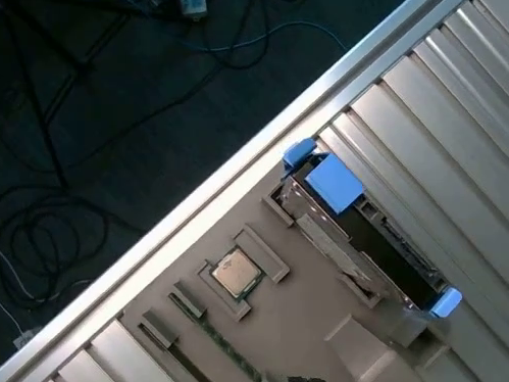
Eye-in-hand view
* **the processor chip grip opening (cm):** 4
